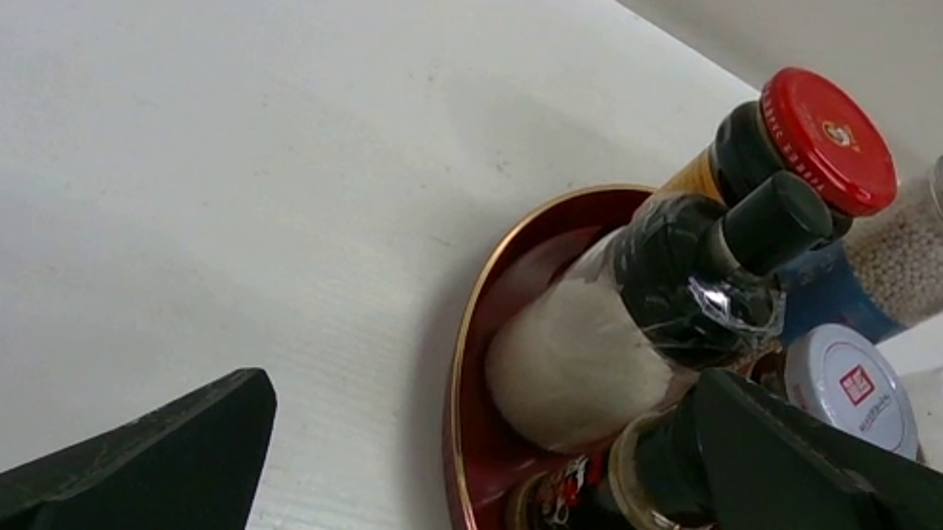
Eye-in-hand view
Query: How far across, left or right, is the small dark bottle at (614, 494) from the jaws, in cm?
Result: right by 3.9
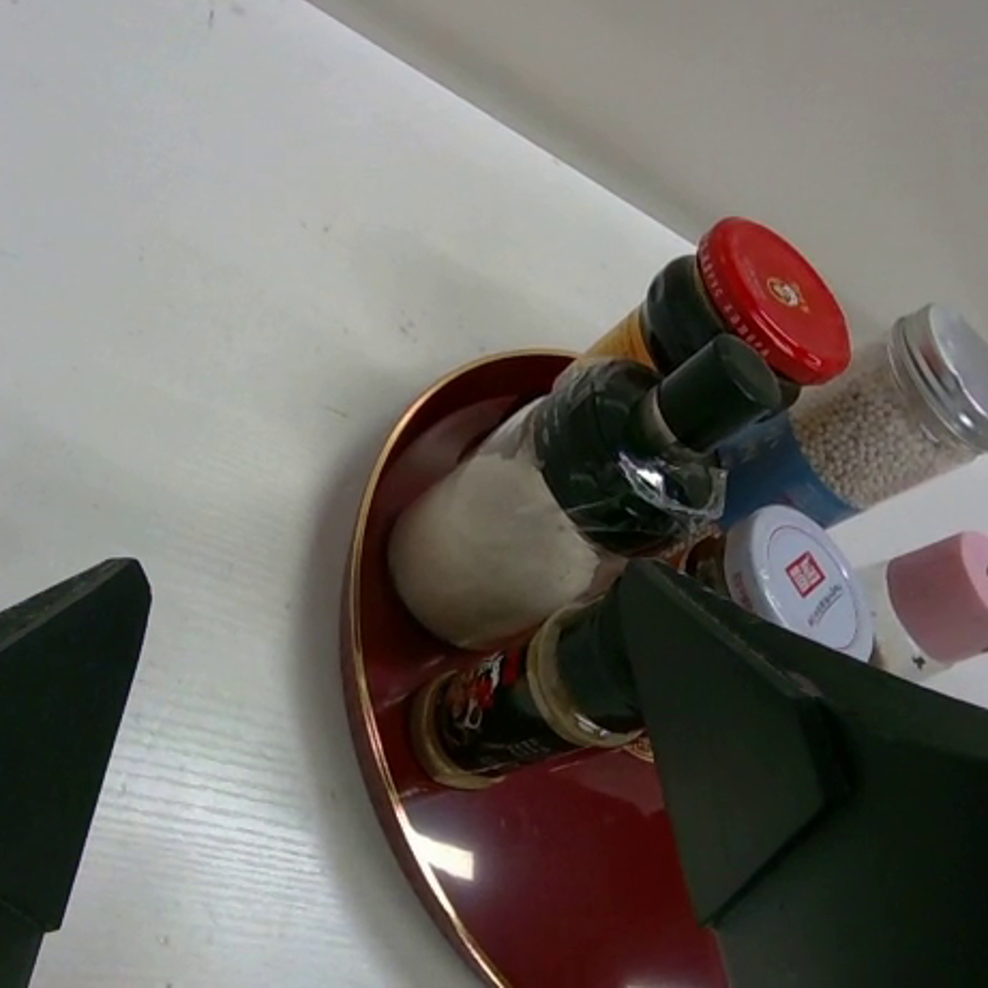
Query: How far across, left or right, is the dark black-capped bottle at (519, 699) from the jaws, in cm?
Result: right by 3.7
